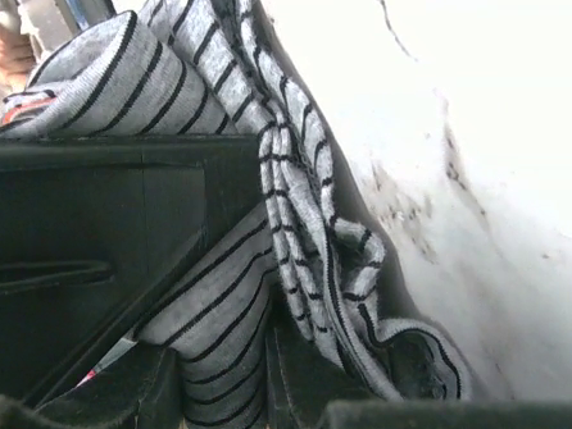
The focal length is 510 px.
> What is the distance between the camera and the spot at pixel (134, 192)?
approx. 9.3 cm
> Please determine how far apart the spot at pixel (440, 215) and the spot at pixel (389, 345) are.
approx. 3.1 cm
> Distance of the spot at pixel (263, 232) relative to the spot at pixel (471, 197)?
approx. 5.2 cm
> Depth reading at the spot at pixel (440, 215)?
approx. 7.0 cm
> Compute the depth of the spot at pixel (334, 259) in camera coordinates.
approx. 9.1 cm
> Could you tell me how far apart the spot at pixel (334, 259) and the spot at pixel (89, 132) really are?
approx. 5.0 cm
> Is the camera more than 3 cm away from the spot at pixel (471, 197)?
yes
